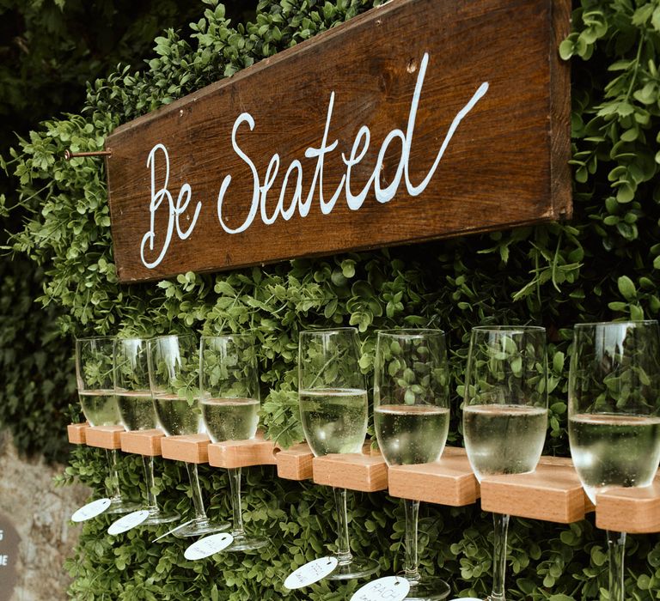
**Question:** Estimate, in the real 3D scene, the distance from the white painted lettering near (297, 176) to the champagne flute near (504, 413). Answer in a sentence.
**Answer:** Taking depth into account, the white painted lettering near (297, 176) and the champagne flute near (504, 413) are 32.2 cm apart.

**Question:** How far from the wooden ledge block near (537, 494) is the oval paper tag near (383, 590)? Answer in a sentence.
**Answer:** The 3D distance between the oval paper tag near (383, 590) and the wooden ledge block near (537, 494) comes to 16.6 cm.

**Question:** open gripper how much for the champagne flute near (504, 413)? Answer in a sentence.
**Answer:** A grasp on the champagne flute near (504, 413) requires a jaw opening of about 5.7 cm.

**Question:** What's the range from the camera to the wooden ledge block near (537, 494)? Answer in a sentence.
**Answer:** Along the camera's viewing axis, the wooden ledge block near (537, 494) is 78.0 cm out.

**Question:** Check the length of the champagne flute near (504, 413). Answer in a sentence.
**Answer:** At its longest, the champagne flute near (504, 413) measures roughly 19.0 cm.

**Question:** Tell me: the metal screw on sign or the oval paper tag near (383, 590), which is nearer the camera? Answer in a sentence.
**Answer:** Looking at the metal screw on sign and the oval paper tag near (383, 590), what sits nearer the lens is the oval paper tag.

